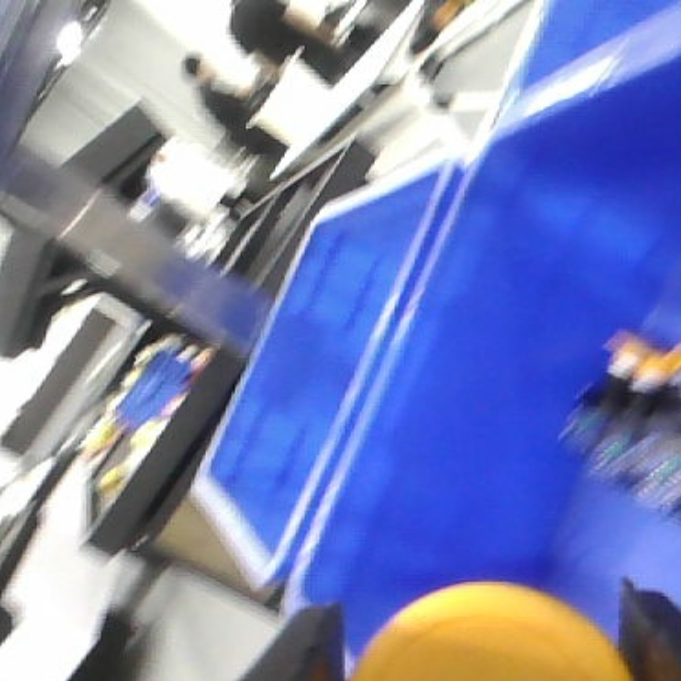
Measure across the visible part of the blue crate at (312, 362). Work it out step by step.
True span ~ 33.5 cm
Edges: (233, 545), (395, 175)
Span in the image = sqrt((395 - 233)**2 + (545 - 175)**2) = 404 px
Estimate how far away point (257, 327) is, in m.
1.037
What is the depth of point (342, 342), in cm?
103.2
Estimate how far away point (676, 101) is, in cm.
42.1
